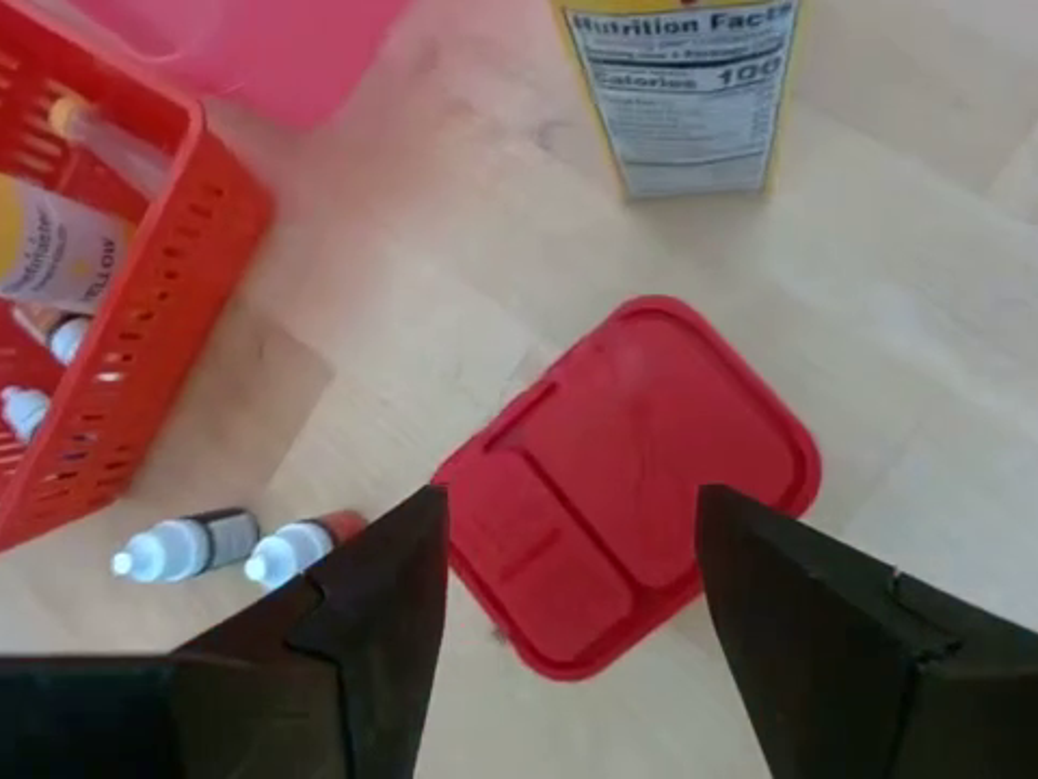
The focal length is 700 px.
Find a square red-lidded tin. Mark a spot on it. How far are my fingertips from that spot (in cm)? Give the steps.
Where the fingertips would meet: pixel (573, 513), depth ≈ 10.9 cm
Square red-lidded tin: pixel (641, 464), depth ≈ 12.7 cm
Forward = object depth - fingertip depth = 12.7 - 10.9 = 1.8 cm
Right of the fingertips ≈ 1.4 cm
Down from the fingertips ≈ -0.6 cm
Straight-line distance = √(forward² + right² + down²) = √(1.8² + 1.4² + (-0.6)²) = 2.4 cm
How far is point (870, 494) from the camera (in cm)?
18.5
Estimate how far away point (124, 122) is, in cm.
24.0
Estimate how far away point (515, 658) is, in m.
0.210
